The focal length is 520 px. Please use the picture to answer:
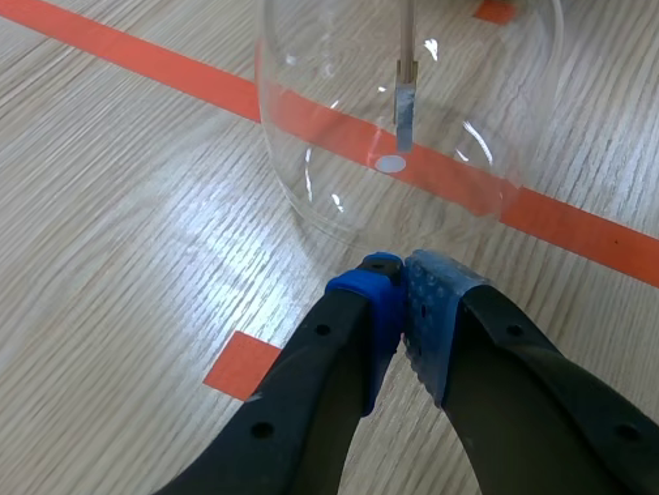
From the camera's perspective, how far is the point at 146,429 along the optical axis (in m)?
0.16

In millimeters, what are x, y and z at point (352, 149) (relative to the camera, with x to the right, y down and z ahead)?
(10, -39, 206)

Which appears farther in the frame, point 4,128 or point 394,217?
point 4,128

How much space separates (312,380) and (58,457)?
107mm

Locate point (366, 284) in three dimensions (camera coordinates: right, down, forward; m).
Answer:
(0.009, 0.009, 0.125)

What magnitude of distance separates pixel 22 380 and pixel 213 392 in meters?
0.06

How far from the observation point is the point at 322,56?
0.775 feet

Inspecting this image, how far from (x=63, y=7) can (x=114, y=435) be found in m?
0.22

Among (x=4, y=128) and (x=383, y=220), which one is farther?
(x=4, y=128)

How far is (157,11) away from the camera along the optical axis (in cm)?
26.3

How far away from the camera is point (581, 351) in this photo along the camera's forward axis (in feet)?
0.52

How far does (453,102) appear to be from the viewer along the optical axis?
0.22 metres

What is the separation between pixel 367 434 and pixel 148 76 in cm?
18.5

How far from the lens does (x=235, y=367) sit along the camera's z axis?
165 mm

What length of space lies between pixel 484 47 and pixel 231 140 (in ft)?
0.41

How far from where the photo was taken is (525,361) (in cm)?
9.1

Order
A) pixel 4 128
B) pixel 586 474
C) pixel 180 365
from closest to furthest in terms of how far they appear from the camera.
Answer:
pixel 586 474 < pixel 180 365 < pixel 4 128

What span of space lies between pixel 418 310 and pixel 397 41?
15.5 cm

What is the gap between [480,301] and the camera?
0.11 meters

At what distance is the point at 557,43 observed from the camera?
23.5 cm

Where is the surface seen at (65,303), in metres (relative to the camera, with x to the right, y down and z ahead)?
(-0.090, 0.019, 0.180)

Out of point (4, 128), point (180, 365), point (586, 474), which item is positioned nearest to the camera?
point (586, 474)

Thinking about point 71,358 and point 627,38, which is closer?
point 71,358
